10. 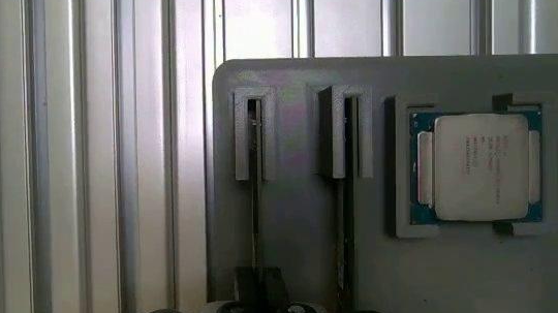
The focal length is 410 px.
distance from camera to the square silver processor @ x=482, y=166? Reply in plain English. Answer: The camera sees the square silver processor @ x=482, y=166 at a depth of 6.3 inches.
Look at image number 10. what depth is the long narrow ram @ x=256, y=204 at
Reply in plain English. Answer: The long narrow ram @ x=256, y=204 has a depth from the camera of 6.7 inches.
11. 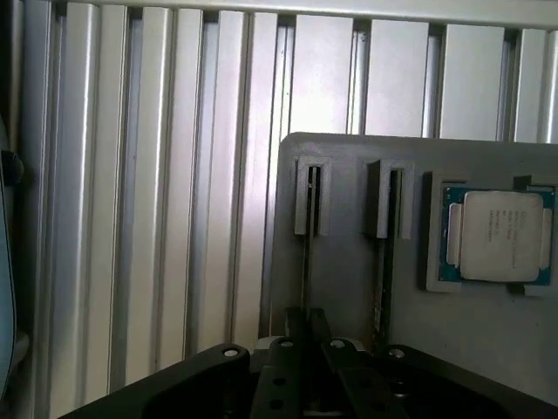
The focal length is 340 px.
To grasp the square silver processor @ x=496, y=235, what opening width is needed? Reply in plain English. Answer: The square silver processor @ x=496, y=235 is approximately 1.5 inches in width.
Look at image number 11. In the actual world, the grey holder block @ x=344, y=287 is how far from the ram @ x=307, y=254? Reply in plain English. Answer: The vector from the grey holder block @ x=344, y=287 to the ram @ x=307, y=254 has a length of 1.0 inches.
